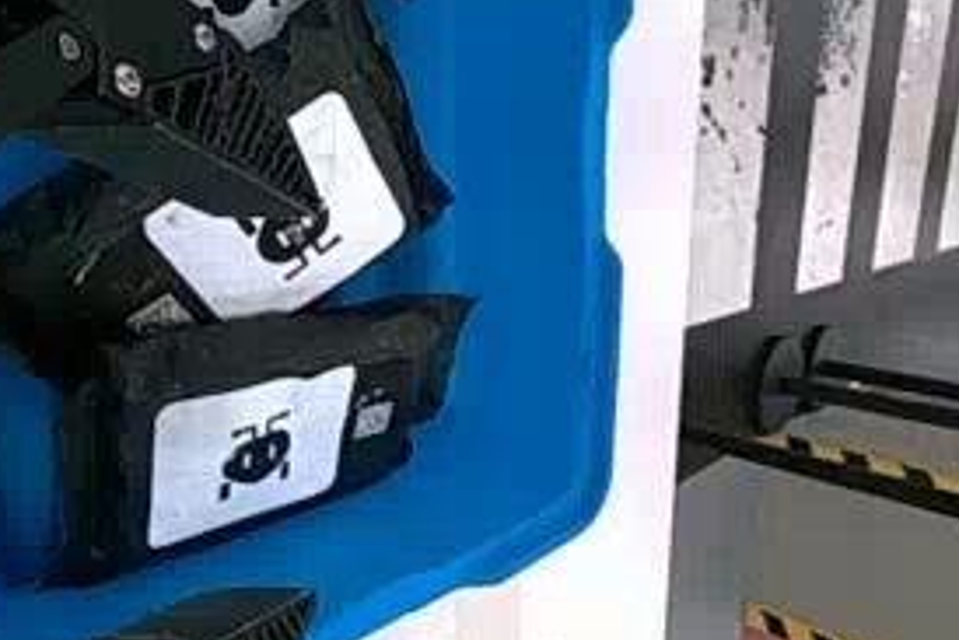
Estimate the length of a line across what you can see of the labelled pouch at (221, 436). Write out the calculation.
True span: about 12.8 cm
Edges: (64, 473), (446, 384)
Apparent span = sqrt((446 - 64)^2 + (473 - 384)^2) = 392 px
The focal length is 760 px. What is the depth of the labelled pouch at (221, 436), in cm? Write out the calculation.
Distance from the camera = focal length * true span / apparent span = 760 * 12.8 / 392 = 24.8 cm
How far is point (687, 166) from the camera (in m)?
0.466
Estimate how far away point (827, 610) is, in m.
2.528
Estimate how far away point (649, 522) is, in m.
0.522
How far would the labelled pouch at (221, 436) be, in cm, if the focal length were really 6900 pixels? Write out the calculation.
Distance from the camera = focal length * true span / apparent span = 6900 * 12.8 / 392 = 225.3 cm
